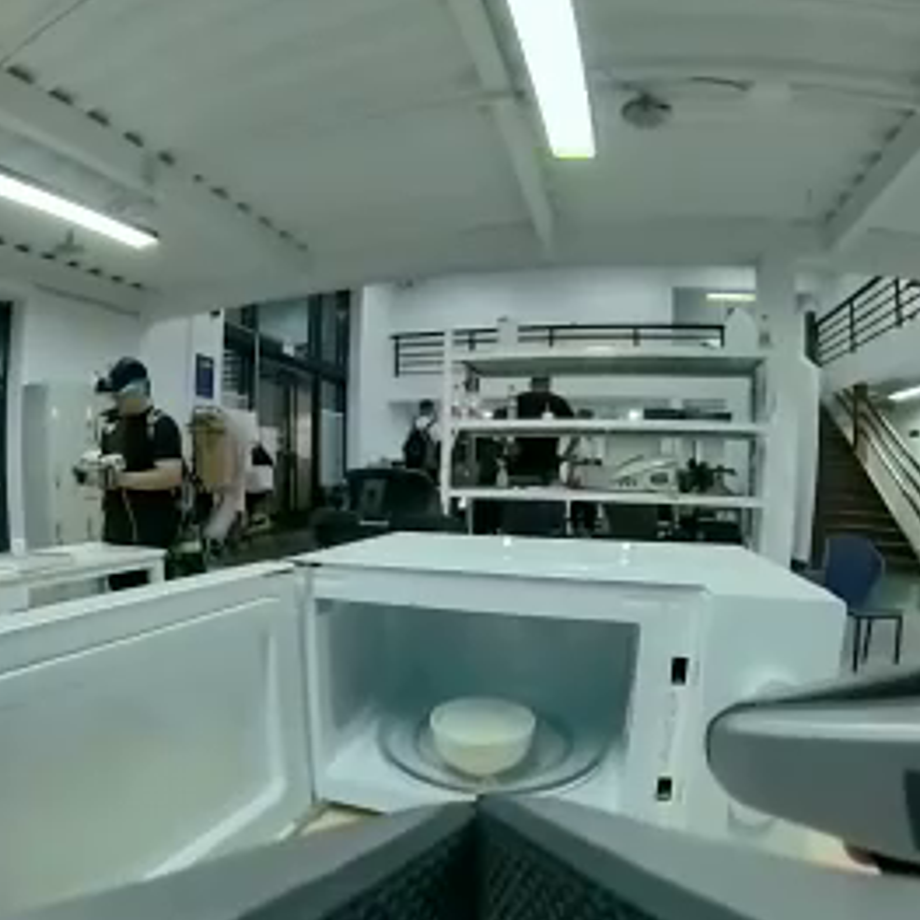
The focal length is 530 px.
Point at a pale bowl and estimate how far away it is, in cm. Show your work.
Position in the image: (484, 739)
Edges: (428, 739), (533, 739)
Apparent size = 533 - 428 = 105 px
True size ≈ 9.7 cm
Distance = focal length × true size / apparent size = 530 × 9.7 / 105 = 49.0 cm
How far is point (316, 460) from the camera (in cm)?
498.3
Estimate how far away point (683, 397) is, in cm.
342.5
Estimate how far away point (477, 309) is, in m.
4.57
